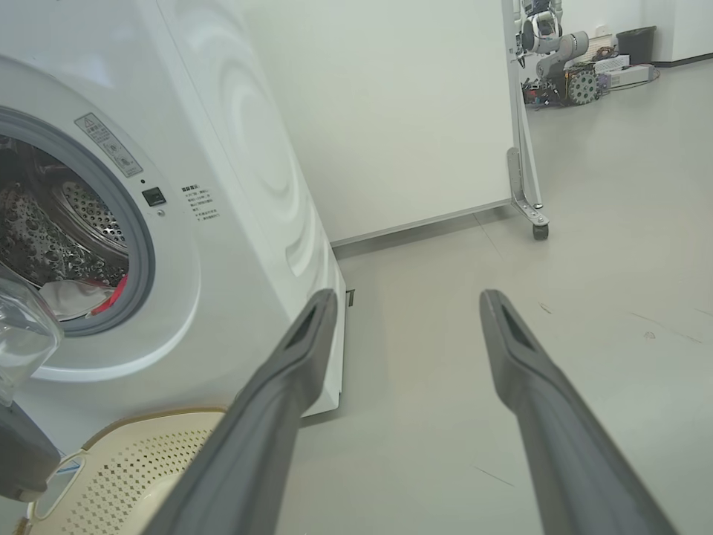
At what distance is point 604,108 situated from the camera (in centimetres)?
193.8

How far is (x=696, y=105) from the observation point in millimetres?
1569

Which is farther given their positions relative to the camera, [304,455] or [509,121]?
[509,121]

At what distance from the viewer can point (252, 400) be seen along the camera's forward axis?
0.07m

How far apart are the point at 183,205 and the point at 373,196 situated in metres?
0.67

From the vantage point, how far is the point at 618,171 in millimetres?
1210

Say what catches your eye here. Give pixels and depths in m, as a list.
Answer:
- basket [135, 469]: 0.632 m

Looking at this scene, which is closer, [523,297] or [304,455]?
[304,455]

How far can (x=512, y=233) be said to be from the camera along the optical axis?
1060 millimetres

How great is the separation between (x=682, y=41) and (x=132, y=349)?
327.7 centimetres

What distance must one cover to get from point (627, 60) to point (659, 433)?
2733 millimetres

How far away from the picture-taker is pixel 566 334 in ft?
2.19

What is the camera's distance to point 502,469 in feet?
1.59

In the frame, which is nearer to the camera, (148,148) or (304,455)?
(148,148)

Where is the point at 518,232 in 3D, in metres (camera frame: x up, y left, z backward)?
(0.108, -0.484, -1.059)

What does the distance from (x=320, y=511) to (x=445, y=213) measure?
850 millimetres

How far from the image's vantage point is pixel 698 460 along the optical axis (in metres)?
0.40

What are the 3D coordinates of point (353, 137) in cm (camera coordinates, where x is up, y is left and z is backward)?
(34.5, 0.7, -99.6)
